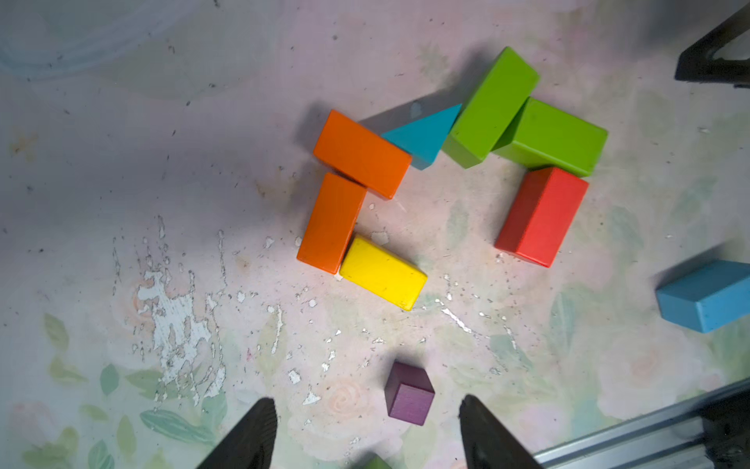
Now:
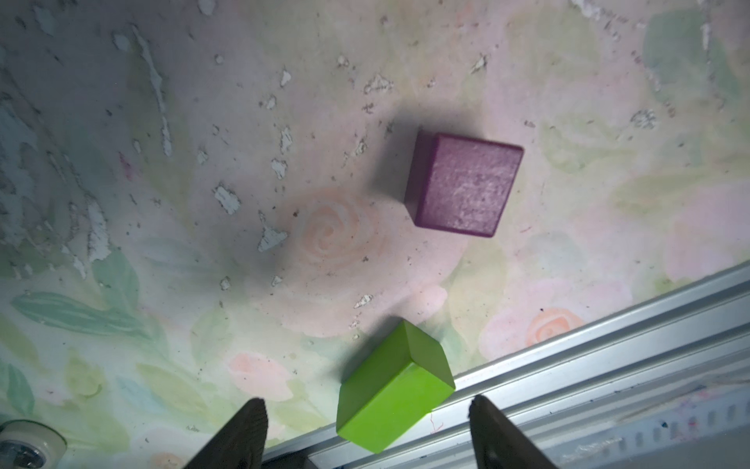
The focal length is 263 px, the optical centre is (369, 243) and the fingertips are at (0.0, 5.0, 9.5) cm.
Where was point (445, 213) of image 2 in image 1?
[401, 412]
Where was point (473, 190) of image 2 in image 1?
[414, 405]
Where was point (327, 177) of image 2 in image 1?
[348, 374]
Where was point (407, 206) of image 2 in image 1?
[385, 396]
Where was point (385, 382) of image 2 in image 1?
out of view
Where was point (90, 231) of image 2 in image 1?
[213, 381]
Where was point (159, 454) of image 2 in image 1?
out of view
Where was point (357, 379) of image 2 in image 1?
out of view
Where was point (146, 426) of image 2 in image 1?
out of view
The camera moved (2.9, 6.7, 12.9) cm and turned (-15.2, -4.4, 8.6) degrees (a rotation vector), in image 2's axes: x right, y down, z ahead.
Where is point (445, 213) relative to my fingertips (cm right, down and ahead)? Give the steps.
Match in image 1: (401, 412)
Lens distortion: small, but non-square pixels can throw off triangulation
Depth by eye: about 8.8 cm
Right of the camera = (x - centre x) * depth / focal length = (445 - 369) * 8.8 / 263 = 2.5 cm
Down from the camera = (y - centre y) * depth / focal length = (213 - 243) * 8.8 / 263 = -1.0 cm
From the fingertips = (right, down, depth) - fingertips = (2.5, -1.0, 8.8) - (0.0, 5.0, 9.5) = (2.5, -6.0, -0.7) cm
Between the fingers? no
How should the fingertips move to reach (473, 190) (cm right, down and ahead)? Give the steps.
Match in image 1: (414, 405)
Lens distortion: small, but non-square pixels can throw off triangulation
Depth by eye: about 8.5 cm
Right of the camera = (x - centre x) * depth / focal length = (473 - 369) * 8.5 / 263 = 3.4 cm
Down from the camera = (y - centre y) * depth / focal length = (190 - 243) * 8.5 / 263 = -1.7 cm
From the fingertips = (right, down, depth) - fingertips = (3.4, -1.7, 8.5) - (0.0, 5.0, 9.5) = (3.4, -6.7, -1.0) cm
Between the fingers? no
